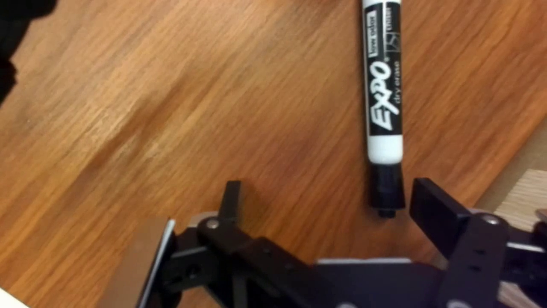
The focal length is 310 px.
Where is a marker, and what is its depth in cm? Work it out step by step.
Pixel: (386, 138)
Opposite edges: (365, 109), (401, 108)
Size in the image = √((401 - 365)² + (109 - 108)²) = 36 px
True size ≈ 1.7 cm
Depth = focal length · true size / size in the image = 310 · 1.7 / 36 = 14.6 cm
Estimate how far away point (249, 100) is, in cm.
15.9
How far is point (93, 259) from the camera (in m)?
0.158
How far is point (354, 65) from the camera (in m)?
0.163
